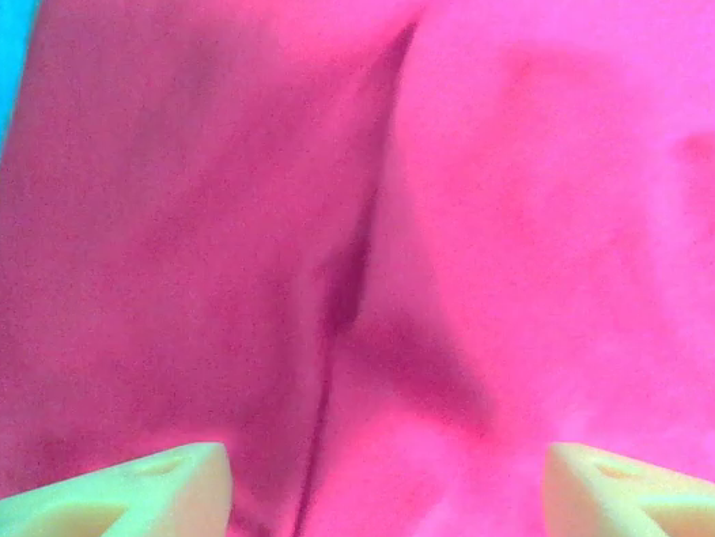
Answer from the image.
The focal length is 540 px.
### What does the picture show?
Two pale gripper fingers reach in from the bottom corners over a creased, bright pink cloth, with a sliver of blue at the top left.

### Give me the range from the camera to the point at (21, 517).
Looks like 7 centimeters.

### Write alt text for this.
A wrinkled pink cloth seen between two pale gripper fingertips.

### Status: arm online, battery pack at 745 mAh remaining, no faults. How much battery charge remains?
The battery pack has 745 mAh remaining.

